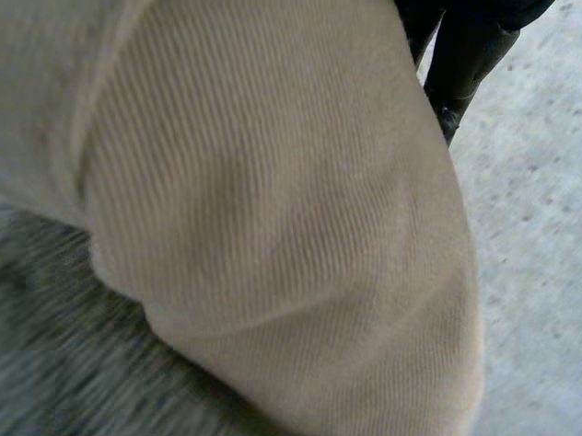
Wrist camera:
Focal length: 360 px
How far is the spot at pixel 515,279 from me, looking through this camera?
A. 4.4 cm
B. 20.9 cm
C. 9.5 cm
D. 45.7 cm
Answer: D.
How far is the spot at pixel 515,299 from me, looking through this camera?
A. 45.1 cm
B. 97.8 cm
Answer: A.
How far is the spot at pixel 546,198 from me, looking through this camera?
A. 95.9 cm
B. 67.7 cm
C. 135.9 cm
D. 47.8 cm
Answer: D.
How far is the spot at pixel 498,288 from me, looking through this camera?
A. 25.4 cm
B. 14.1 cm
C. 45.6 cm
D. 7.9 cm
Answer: C.
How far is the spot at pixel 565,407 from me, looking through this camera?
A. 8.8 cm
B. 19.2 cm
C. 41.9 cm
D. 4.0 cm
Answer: C.
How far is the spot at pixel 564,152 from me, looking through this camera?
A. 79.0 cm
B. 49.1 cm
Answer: B.
